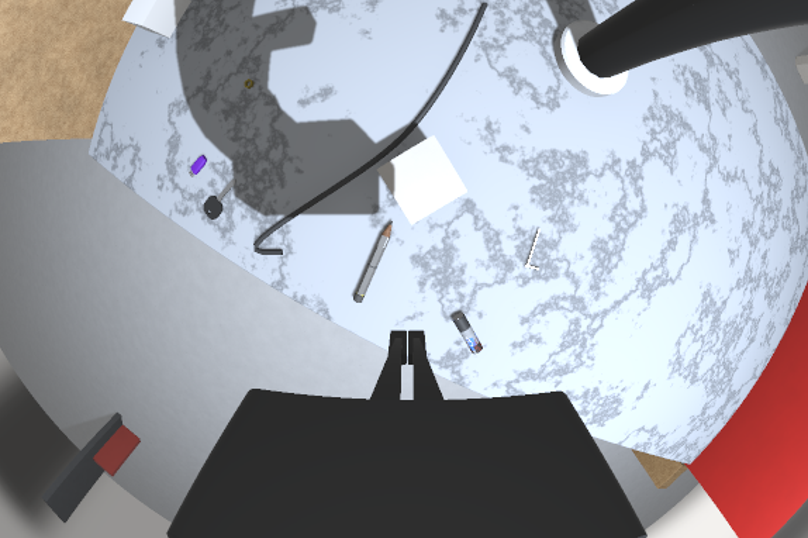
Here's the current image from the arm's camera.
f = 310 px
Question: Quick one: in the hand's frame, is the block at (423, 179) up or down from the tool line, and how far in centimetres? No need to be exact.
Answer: 8 centimeters up

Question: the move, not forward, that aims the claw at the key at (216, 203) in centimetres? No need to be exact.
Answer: 22 centimeters left; 6 centimeters up

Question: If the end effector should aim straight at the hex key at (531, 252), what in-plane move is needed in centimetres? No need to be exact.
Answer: 13 centimeters right; 0 centimeters up

